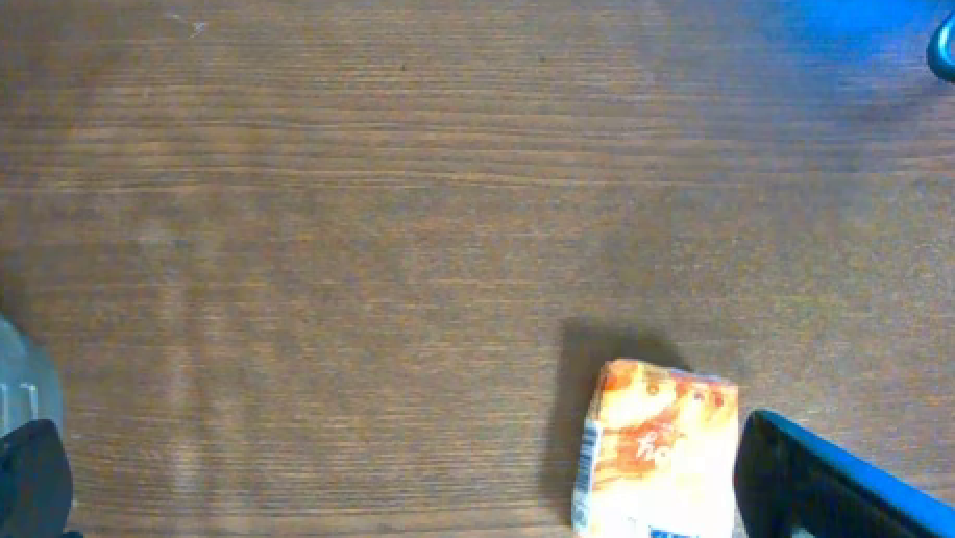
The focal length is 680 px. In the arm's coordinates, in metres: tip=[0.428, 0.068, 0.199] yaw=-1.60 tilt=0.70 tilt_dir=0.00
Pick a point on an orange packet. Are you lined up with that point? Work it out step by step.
Orange packet: at (651, 499)
Spot straight below the gripper: (416, 409)
Offset right in the image ≈ 0.094 m
Offset up in the image ≈ -0.033 m
Image right, in the arm's axes = (cos(yaw), sin(yaw)) = (cos(-1.60), sin(-1.60)) = (-0.029, -1.000)
Image up, in the arm's axes = (-sin(yaw), cos(yaw)) = (1.000, -0.029)
Move = offset right × image right + offset up × image up = 0.094 × (-0.029, -1.000) + (-0.033) × (1.000, -0.029) = (-0.036, -0.093) m
Goal = tip + move = (0.428, 0.068) + (-0.036, -0.093) = (0.392, -0.025) m
Length of the move = √((-0.036)² + (-0.093)²) = 0.100 m
Lined up (within 0.02 m)? 0.100 ≥ 0.02, so no
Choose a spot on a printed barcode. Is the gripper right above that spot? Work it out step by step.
Printed barcode: at (586, 455)
Spot straight below the gripper: (416, 409)
Offset right in the image ≈ 0.071 m
Offset up in the image ≈ -0.018 m
Image right, in the arm's axes = (cos(yaw), sin(yaw)) = (cos(-1.60), sin(-1.60)) = (-0.029, -1.000)
Image up, in the arm's axes = (-sin(yaw), cos(yaw)) = (1.000, -0.029)
Move = offset right × image right + offset up × image up = 0.071 × (-0.029, -1.000) + (-0.018) × (1.000, -0.029) = (-0.020, -0.070) m
Goal = tip + move = (0.428, 0.068) + (-0.020, -0.070) = (0.408, -0.002) m
Length of the move = √((-0.020)² + (-0.070)²) = 0.073 m
Lined up (within 0.02 m)? 0.073 ≥ 0.02, so no
